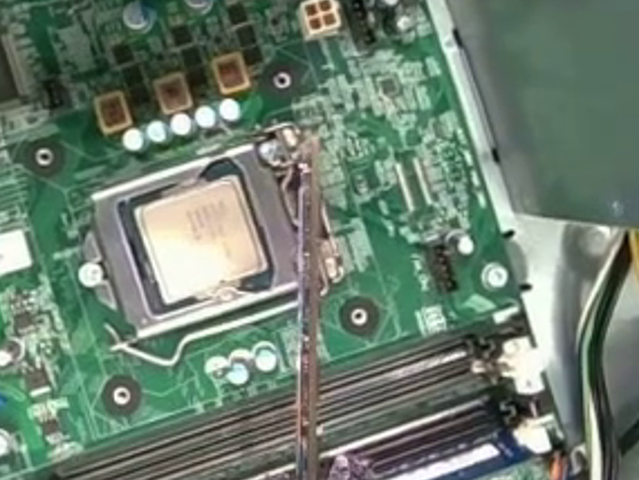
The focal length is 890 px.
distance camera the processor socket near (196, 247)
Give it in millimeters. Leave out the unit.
261

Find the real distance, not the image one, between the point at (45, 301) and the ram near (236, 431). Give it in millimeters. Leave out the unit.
69

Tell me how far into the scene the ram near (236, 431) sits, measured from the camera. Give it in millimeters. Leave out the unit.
269

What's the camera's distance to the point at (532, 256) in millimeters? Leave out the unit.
290

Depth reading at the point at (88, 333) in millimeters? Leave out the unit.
265

